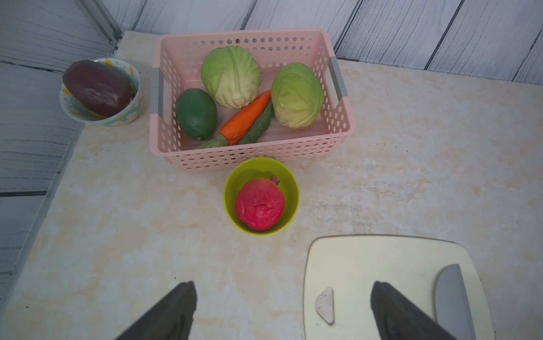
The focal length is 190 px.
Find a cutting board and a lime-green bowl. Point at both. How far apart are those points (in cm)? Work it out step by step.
Cutting board: pixel (349, 262), depth: about 29.9 cm
Lime-green bowl: pixel (257, 168), depth: about 30.3 cm
Gap in the image plane: about 20.1 cm
Depth gap = 30.3 - 29.9 = 0.4 cm
Total distance = sqrt(gap in the image plane^2 + depth gap^2) = sqrt(20.1^2 + 0.4^2) = 20.1 cm
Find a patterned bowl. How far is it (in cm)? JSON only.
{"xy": [76, 111], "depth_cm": 29.5}
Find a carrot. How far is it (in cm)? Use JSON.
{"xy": [236, 126], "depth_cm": 32.3}
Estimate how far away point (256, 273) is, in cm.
28.6
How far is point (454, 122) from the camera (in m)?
0.406
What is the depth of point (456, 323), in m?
0.284
